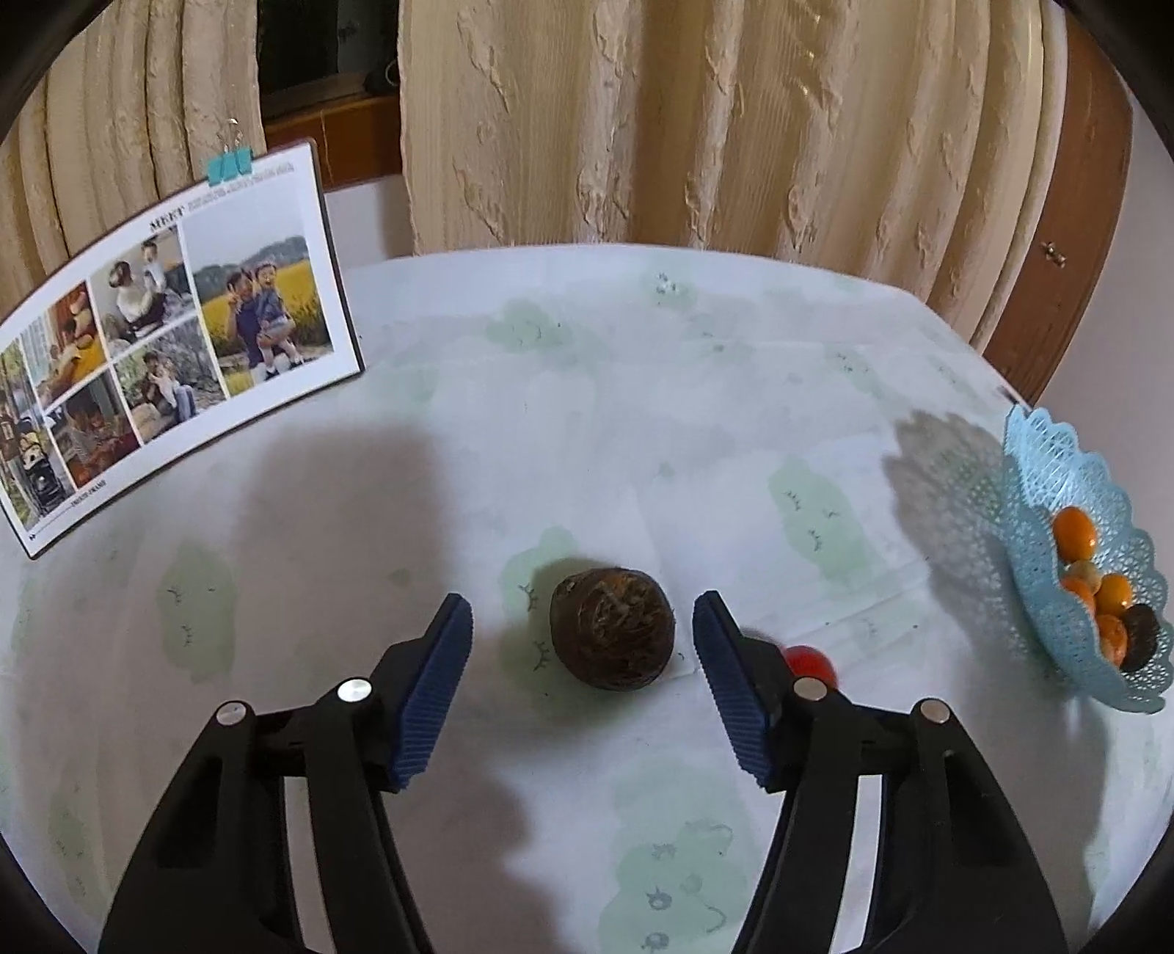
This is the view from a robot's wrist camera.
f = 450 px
**Question:** If the image were mirrored left-to-right, which side would the dark brown round fruit at column 610, row 629 be on relative to the small red fruit at column 809, row 663, left or right?
**Answer:** right

**Question:** If the dark brown round fruit at column 610, row 629 is tapped gently on its right side as the camera sees it, so it shifts a bit, are the small red fruit at column 809, row 663 and the dark brown round fruit at column 610, row 629 closer together or further apart afterwards?
**Answer:** further apart

